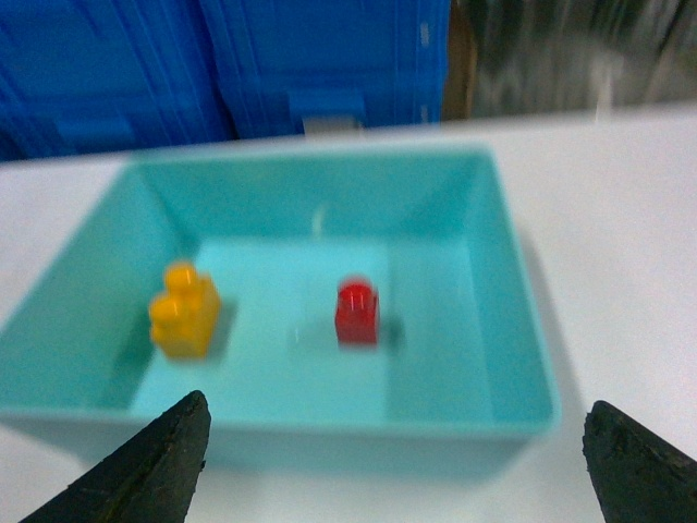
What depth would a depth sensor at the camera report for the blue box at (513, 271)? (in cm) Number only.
27.0
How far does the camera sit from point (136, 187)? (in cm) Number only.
37.3
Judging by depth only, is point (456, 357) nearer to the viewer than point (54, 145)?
yes
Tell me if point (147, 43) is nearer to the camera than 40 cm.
no
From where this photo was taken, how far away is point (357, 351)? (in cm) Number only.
33.4
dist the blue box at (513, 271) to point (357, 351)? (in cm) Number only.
13.0
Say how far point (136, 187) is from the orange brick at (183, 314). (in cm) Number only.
13.0
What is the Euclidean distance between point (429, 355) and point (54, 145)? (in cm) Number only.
66.5
